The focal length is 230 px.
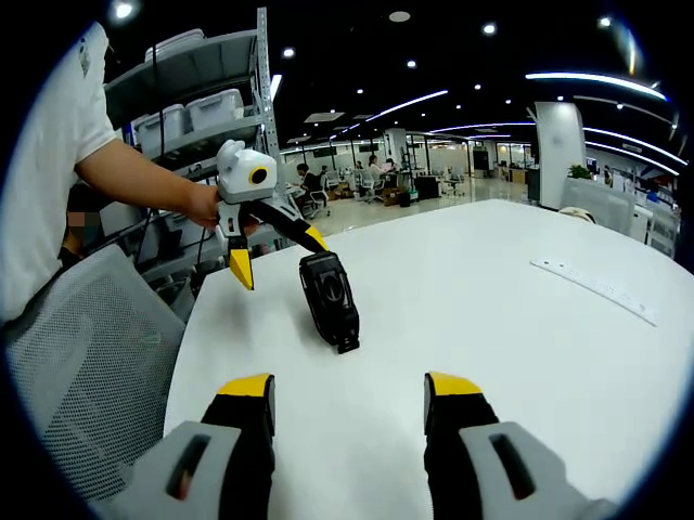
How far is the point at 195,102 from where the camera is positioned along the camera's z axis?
734 mm

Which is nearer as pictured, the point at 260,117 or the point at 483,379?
the point at 483,379

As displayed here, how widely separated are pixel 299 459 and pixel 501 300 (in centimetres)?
28.8

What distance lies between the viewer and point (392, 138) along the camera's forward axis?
209.03 inches

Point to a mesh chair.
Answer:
[88,347]

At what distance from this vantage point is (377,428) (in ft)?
0.471

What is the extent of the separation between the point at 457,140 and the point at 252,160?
691.3 centimetres

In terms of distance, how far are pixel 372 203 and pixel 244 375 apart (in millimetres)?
5064

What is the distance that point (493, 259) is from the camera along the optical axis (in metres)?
0.362

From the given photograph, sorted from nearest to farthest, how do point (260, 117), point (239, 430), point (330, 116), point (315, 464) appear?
point (239, 430) < point (315, 464) < point (260, 117) < point (330, 116)

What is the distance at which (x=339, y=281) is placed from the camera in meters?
0.229

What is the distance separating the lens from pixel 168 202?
255 millimetres

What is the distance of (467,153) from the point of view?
5200 mm

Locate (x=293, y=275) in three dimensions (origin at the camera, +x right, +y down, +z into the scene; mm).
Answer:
(-108, 14, 425)

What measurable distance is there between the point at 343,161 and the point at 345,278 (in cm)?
599.8

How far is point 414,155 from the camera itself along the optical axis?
526.9 centimetres

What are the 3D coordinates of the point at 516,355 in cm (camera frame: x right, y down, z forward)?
(16.4, 8.6, 17.1)

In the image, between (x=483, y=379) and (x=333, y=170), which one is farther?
(x=333, y=170)
